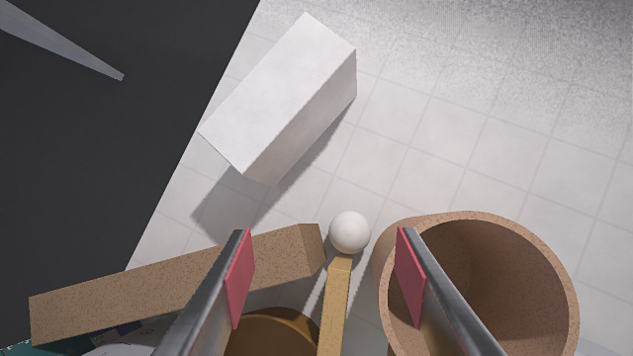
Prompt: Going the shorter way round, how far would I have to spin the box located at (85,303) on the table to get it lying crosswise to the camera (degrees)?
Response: approx. 15 degrees

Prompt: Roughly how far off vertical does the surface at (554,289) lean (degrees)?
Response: approx. 0 degrees

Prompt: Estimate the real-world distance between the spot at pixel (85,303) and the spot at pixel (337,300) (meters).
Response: approx. 0.187 meters

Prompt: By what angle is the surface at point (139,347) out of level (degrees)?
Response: approx. 90 degrees

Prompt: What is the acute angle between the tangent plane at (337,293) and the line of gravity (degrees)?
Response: approx. 90 degrees

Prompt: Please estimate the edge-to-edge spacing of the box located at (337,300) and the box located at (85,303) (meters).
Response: approx. 0.009 meters

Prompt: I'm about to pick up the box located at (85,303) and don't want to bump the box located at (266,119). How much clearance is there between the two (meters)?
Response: approx. 0.049 meters

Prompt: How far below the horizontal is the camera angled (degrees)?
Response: approx. 78 degrees

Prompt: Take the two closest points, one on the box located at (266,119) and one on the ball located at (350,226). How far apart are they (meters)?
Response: approx. 0.071 meters

